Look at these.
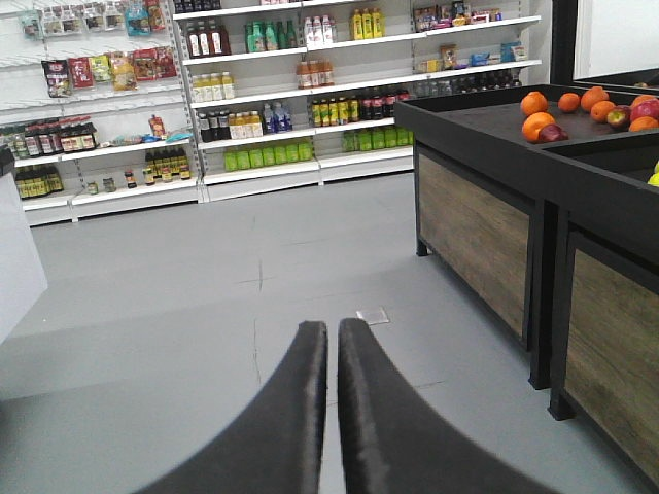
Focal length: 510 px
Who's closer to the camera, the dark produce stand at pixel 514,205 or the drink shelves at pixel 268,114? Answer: The dark produce stand
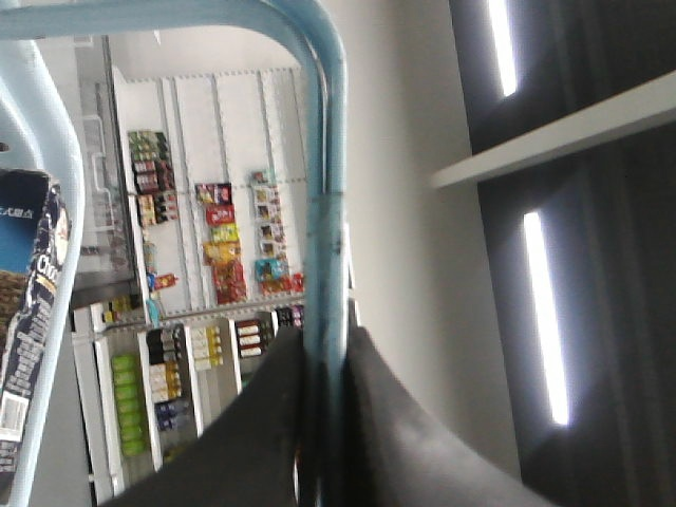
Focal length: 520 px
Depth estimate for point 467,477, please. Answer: About 0.06 metres
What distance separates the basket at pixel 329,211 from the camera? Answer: About 0.11 metres
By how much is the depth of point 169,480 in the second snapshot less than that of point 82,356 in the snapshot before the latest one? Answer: 1.95 metres
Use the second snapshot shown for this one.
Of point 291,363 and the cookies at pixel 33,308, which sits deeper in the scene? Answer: The cookies at pixel 33,308
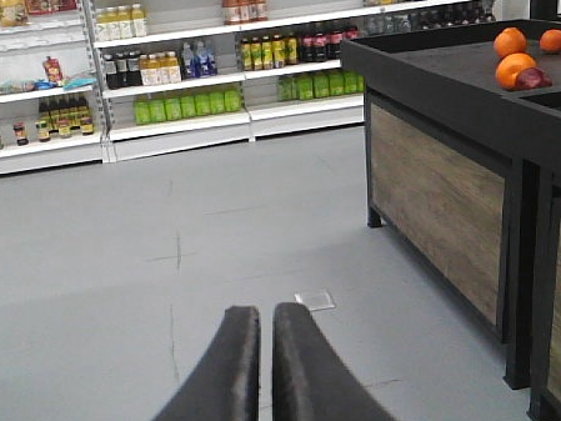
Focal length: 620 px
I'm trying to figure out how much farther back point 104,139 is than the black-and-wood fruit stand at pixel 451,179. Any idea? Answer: About 2.15 metres
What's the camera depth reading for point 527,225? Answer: About 1.39 metres
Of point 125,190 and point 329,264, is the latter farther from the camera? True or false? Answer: False
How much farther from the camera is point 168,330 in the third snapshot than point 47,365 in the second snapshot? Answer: 1.73 metres
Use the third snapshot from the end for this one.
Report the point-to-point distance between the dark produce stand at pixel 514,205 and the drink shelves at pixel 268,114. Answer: About 2.80 metres
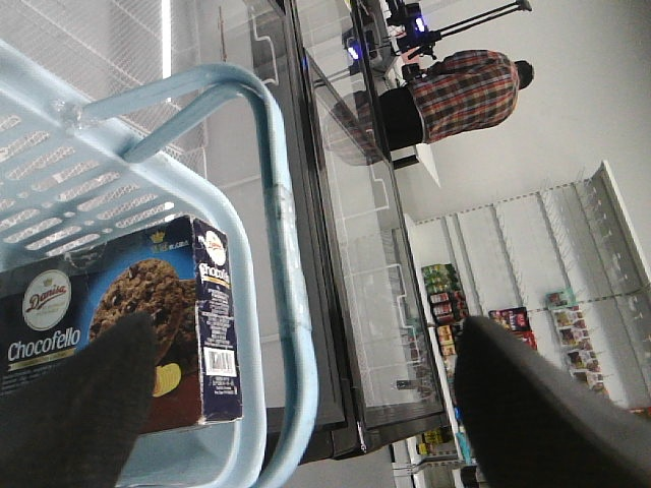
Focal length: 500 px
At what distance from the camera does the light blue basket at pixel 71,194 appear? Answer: About 0.31 metres
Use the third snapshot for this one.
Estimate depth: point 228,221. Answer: About 2.79 metres
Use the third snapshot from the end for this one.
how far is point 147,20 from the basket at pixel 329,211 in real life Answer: About 0.07 metres
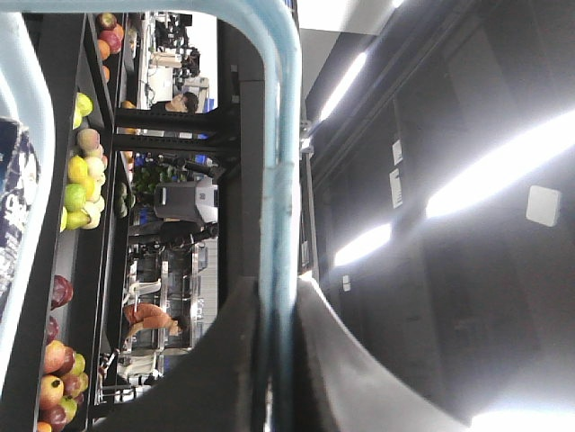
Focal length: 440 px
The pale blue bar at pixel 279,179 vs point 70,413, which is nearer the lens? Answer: The pale blue bar at pixel 279,179
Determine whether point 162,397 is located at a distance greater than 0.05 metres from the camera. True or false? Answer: True
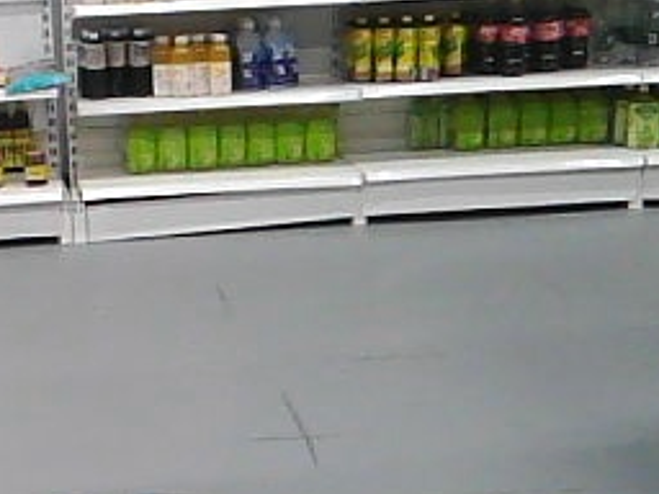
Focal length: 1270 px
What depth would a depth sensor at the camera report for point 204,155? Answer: About 4.17 metres
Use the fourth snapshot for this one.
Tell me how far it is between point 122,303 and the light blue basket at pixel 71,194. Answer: About 0.07 metres
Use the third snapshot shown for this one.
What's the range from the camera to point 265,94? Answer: About 4.27 metres
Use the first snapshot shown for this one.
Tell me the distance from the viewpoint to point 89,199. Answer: About 3.82 metres
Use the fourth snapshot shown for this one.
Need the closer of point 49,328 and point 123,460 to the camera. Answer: Point 123,460
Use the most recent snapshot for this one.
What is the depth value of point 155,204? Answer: About 3.98 metres
